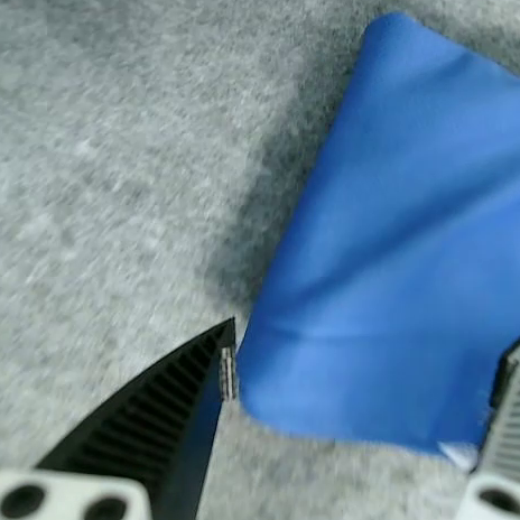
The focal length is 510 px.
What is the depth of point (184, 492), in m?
0.092
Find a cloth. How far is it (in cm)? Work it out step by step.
Pixel: (442, 238)
Opposite edges: (429, 30), (429, 452)
Size in the image = 452 - 30 = 422 px
Physical size: about 13.1 cm
Distance = focal length * physical size / size in the image = 510 * 13.1 / 422 = 15.8 cm
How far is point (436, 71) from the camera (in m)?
0.153
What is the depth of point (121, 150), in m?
0.180
